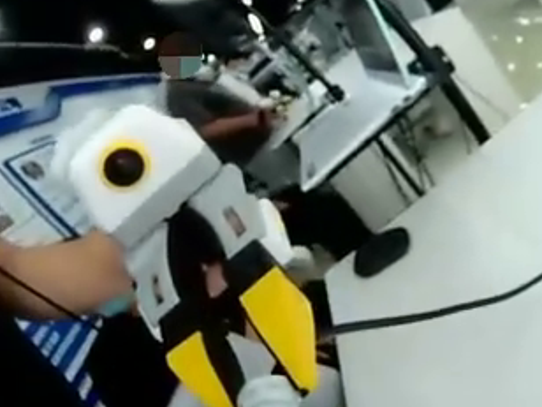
| farther from viewpoint the point at column 493, row 16 vs the point at column 435, row 263 | The point at column 493, row 16 |
| the point at column 365, row 129 depth from viewpoint | 0.6 meters |
| the point at column 88, row 41 camera range | 2.9 meters |
| nearer to lens (the point at column 150, row 170 / the point at column 69, row 106) | The point at column 150, row 170 |
| point-to-point distance the point at column 435, row 263–the point at column 69, row 106 | 2.8 meters |
| the point at column 303, row 4 distance to camera | 5.3 meters |
